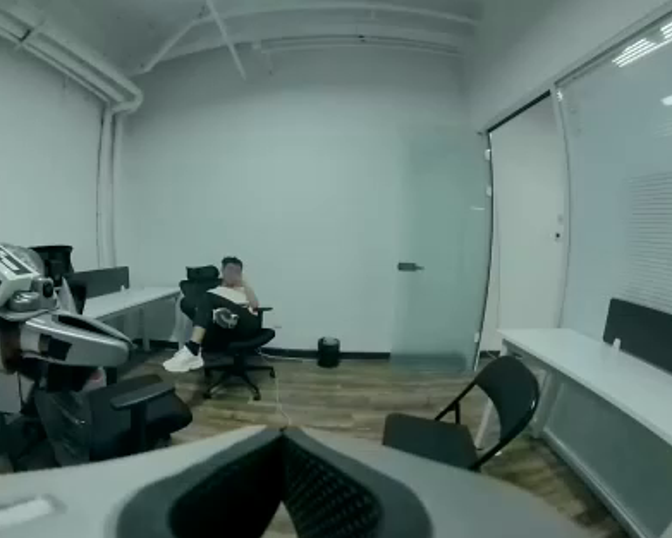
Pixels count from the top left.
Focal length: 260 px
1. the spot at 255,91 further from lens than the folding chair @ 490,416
yes
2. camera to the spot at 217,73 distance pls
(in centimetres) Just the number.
232.9
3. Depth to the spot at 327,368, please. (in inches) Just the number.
96.1
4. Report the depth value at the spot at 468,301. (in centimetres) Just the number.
246.3
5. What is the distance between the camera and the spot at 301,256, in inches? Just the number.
98.7
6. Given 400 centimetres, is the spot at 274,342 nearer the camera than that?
yes
